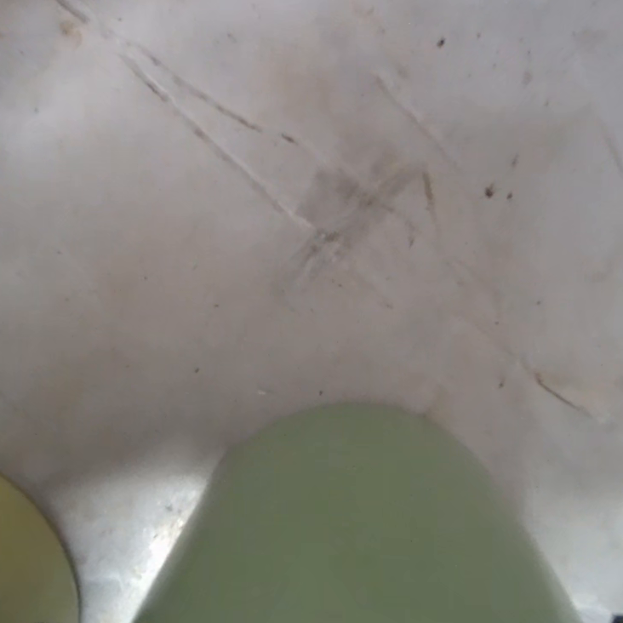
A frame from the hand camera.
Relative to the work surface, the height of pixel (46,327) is 0 cm.
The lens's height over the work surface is 12 cm.
